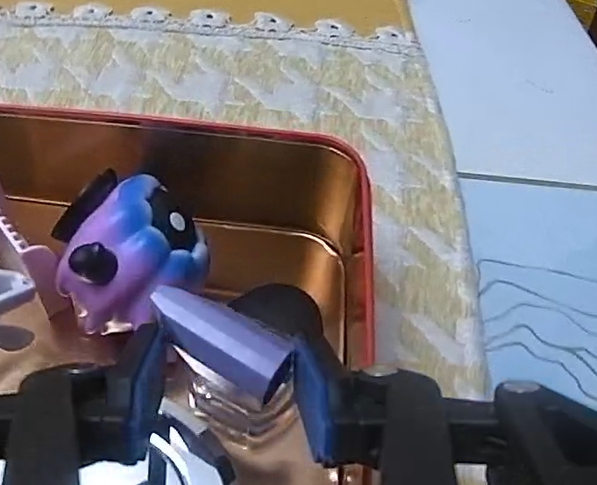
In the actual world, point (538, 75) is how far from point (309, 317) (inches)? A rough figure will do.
The distance is about 9 inches.

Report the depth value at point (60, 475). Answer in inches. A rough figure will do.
It's roughly 3 inches from the lens.

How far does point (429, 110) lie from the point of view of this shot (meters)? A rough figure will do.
Estimated at 0.32 meters.

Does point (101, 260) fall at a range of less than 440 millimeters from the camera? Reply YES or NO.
YES.

